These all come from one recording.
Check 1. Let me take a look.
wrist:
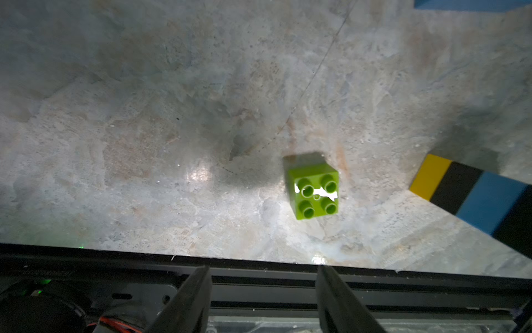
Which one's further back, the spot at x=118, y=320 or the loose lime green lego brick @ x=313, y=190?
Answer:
the spot at x=118, y=320
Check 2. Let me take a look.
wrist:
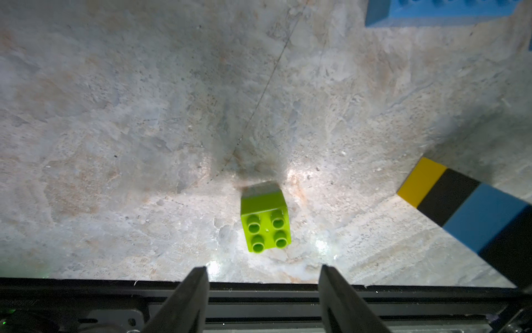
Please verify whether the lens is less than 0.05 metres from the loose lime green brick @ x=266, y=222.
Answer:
no
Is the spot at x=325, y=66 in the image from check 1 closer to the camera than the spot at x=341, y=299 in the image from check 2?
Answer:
no
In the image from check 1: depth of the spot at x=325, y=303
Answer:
about 0.082 metres
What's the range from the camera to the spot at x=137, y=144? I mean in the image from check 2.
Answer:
about 0.116 metres
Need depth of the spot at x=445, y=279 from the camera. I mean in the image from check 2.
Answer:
about 0.197 metres
